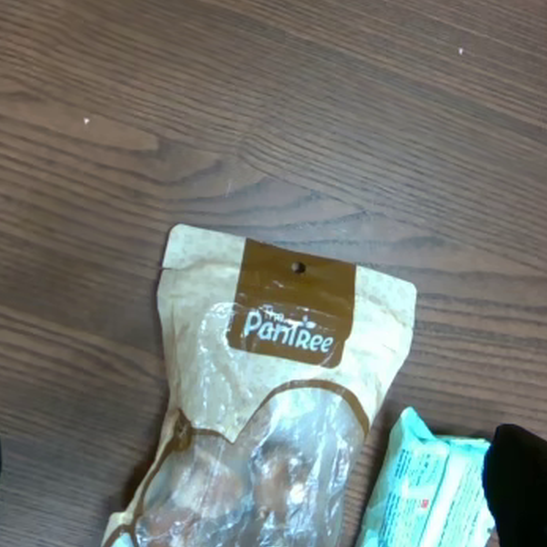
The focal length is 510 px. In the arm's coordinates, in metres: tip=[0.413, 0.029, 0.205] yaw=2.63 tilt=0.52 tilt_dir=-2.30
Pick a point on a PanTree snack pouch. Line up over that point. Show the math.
PanTree snack pouch: pixel (289, 322)
Going straight down, the gripper lands at: (193, 345)
Error right in the image: about 0.053 m
Error up in the image: about 0.012 m
Image right, in the arm's axes = (cos(yaw), sin(yaw)) = (cos(2.63), sin(2.63)) = (-0.872, 0.490)
Image up, in the arm's axes = (-sin(yaw), cos(yaw)) = (-0.490, -0.872)
Move = error right * image right + error up * image up = 0.053 * (-0.872, 0.490) + 0.012 * (-0.490, -0.872) = (-0.052, 0.016) m
Goal = tip + move = (0.413, 0.029) + (-0.052, 0.016) = (0.361, 0.045) m
Distance to move = sqrt((-0.052)^2 + 0.016^2) = 0.054 m
Already lined up (within 0.02 m)? 0.054 >= 0.02, so no
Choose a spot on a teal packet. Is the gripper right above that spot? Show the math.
Teal packet: pixel (429, 514)
Going straight down, the gripper lands at: (193, 345)
Error right in the image: about 0.135 m
Error up in the image: about -0.097 m
Image right, in the arm's axes = (cos(yaw), sin(yaw)) = (cos(2.63), sin(2.63)) = (-0.872, 0.490)
Image up, in the arm's axes = (-sin(yaw), cos(yaw)) = (-0.490, -0.872)
Move = error right * image right + error up * image up = 0.135 * (-0.872, 0.490) + (-0.097) * (-0.490, -0.872) = (-0.070, 0.151) m
Goal = tip + move = (0.413, 0.029) + (-0.070, 0.151) = (0.343, 0.180) m
Distance to move = sqrt((-0.070)^2 + 0.151^2) = 0.166 m
Lined up (within 0.02 m)? 0.166 >= 0.02, so no
